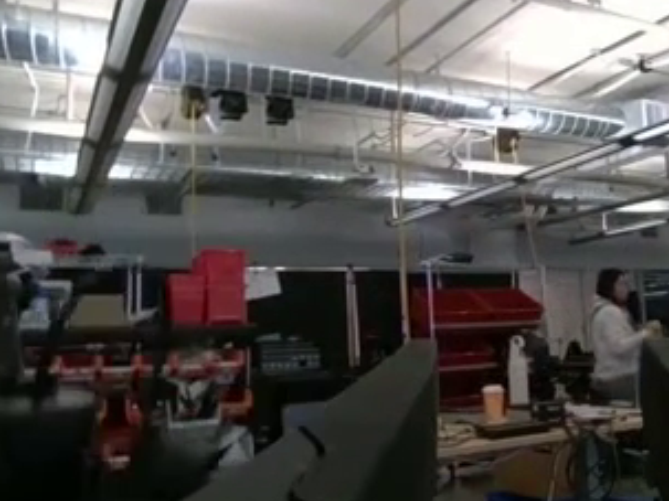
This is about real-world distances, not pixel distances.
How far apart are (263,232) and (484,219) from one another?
1.650 metres

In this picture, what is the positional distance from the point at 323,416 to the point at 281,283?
4.691 meters

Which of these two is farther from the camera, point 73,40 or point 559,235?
point 559,235

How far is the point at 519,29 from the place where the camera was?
12.150 feet

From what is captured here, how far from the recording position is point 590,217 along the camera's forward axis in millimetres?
5387

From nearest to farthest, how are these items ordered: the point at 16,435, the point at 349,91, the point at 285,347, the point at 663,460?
the point at 663,460 < the point at 16,435 < the point at 349,91 < the point at 285,347

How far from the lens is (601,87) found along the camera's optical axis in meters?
4.296

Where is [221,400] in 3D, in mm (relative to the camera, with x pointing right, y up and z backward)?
(-338, -468, -2326)

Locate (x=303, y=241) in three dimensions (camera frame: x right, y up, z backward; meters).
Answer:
(-0.200, 0.065, -5.299)

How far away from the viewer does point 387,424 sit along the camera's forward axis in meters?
0.075

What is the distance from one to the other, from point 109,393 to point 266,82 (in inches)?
76.16

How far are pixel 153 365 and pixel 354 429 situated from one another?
231.3 cm

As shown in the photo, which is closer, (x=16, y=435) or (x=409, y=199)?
(x=16, y=435)

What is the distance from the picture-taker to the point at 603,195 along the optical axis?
17.332 feet

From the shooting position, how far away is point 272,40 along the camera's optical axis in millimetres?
3789

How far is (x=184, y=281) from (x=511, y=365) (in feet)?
5.110

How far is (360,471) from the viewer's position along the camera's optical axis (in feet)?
0.216

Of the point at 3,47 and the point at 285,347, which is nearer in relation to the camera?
the point at 3,47

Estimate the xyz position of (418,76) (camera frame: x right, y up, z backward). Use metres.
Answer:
(0.477, 0.980, -3.969)

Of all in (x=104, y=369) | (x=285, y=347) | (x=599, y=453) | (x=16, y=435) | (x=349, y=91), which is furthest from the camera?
(x=285, y=347)

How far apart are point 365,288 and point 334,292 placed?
8.03 inches

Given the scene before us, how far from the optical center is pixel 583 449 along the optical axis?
2967 millimetres

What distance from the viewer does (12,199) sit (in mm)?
5210
